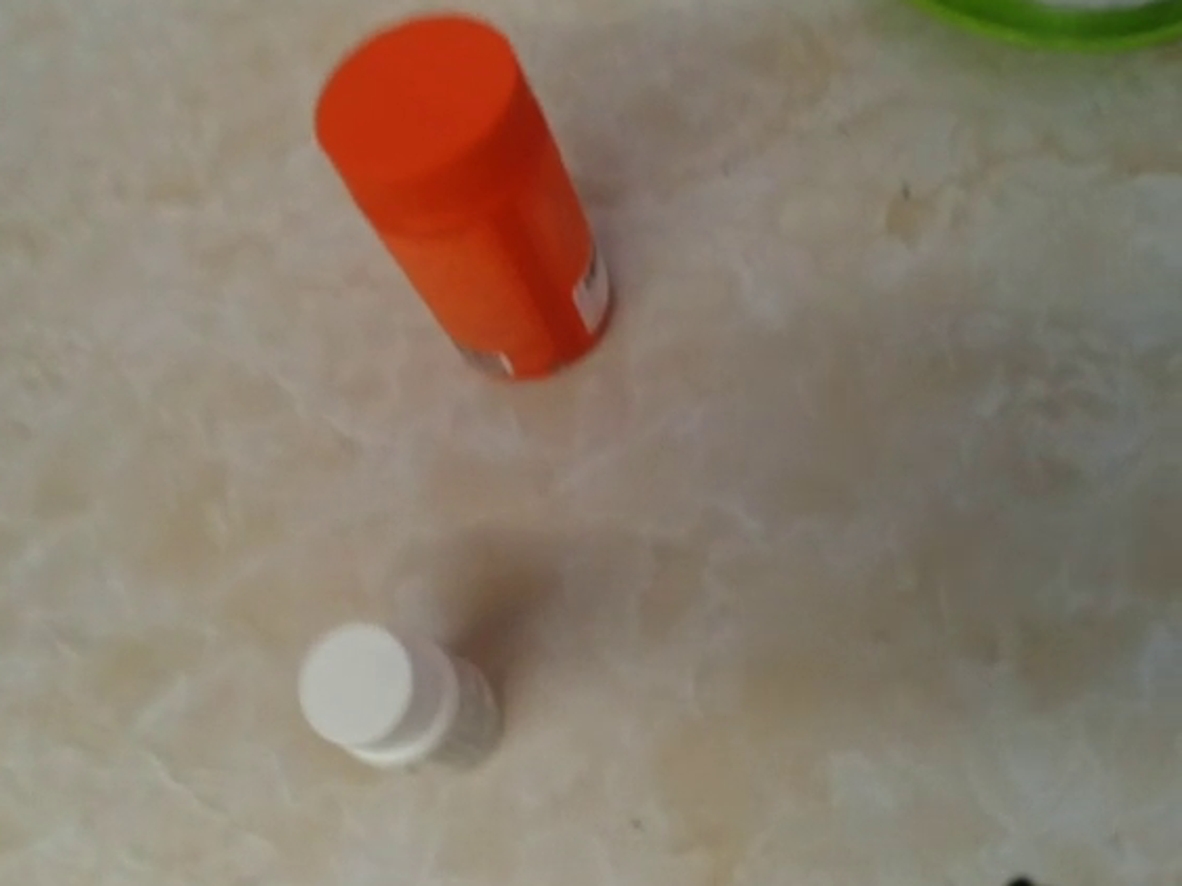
* **width across the red-orange bottle seen at [429, 118] (cm):** 5
* **dist the red-orange bottle seen at [429, 118] to the small white-capped bottle seen at [399, 704] (cm):** 13
* **the red-orange bottle seen at [429, 118] distance from lens (cm):** 24
